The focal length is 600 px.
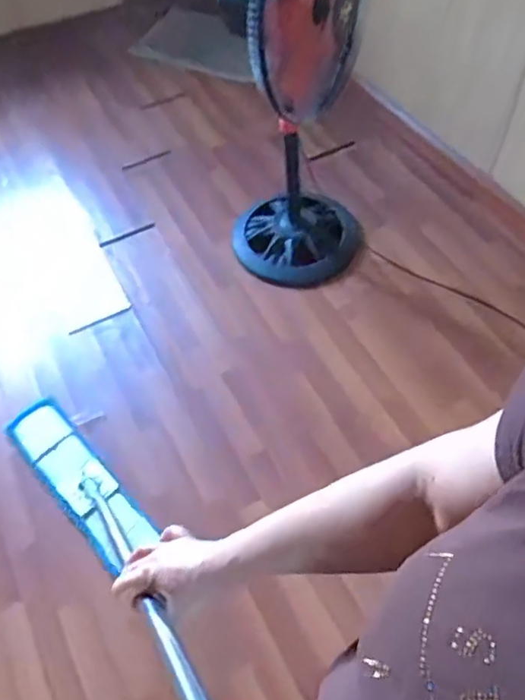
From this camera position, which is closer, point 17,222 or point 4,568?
point 4,568

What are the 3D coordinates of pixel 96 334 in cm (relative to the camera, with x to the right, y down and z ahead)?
(-47.0, -4.4, 168.8)

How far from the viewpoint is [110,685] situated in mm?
1240

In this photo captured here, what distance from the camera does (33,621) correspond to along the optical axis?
1271 mm

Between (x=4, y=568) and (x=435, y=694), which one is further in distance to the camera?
(x=4, y=568)

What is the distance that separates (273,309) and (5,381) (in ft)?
2.504

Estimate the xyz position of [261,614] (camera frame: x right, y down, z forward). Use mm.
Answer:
(-4, 561, 1255)

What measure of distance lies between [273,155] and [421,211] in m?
0.579

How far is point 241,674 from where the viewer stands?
1.233 m

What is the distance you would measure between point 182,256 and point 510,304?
967mm

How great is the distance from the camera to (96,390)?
157.3cm

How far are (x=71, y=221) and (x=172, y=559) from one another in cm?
164.6

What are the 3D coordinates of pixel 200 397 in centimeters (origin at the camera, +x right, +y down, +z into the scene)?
(-15.9, 11.9, 150.2)

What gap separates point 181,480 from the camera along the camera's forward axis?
1430 mm

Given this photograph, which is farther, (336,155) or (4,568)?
(336,155)

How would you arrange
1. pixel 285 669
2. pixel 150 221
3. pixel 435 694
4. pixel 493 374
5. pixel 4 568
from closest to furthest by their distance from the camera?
pixel 435 694 → pixel 285 669 → pixel 4 568 → pixel 493 374 → pixel 150 221

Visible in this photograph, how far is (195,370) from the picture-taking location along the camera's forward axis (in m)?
1.695

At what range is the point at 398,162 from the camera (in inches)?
78.58

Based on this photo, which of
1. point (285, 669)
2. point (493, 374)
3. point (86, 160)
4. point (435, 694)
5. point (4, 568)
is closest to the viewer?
point (435, 694)

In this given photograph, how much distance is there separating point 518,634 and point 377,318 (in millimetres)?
1563

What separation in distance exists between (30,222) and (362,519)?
1.810 metres

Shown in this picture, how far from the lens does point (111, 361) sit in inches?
64.03

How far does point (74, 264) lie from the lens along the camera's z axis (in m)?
1.928
